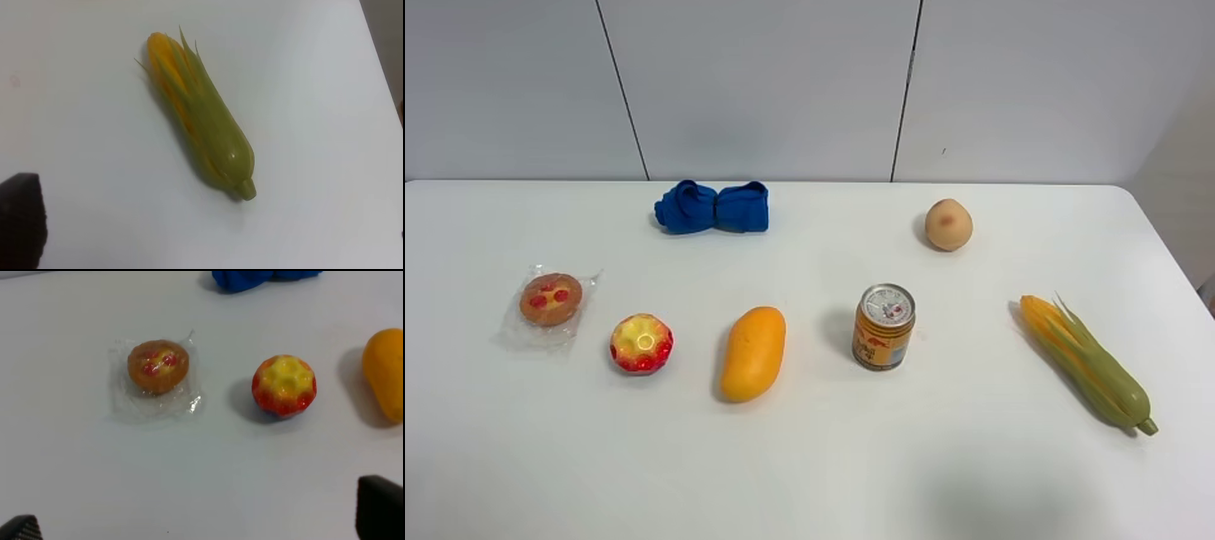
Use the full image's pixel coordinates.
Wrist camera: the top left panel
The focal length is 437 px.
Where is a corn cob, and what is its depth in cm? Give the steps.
Location: (201, 115)
Opposite edges: (181, 128), (224, 103)
Apparent size = √((224 - 181)² + (128 - 103)²) = 50 px
True size ≈ 4.6 cm
Distance from the camera = focal length × true size / apparent size = 437 × 4.6 / 50 = 40.2 cm
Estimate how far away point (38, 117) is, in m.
0.415
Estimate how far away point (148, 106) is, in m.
0.432
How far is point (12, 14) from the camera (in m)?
0.485
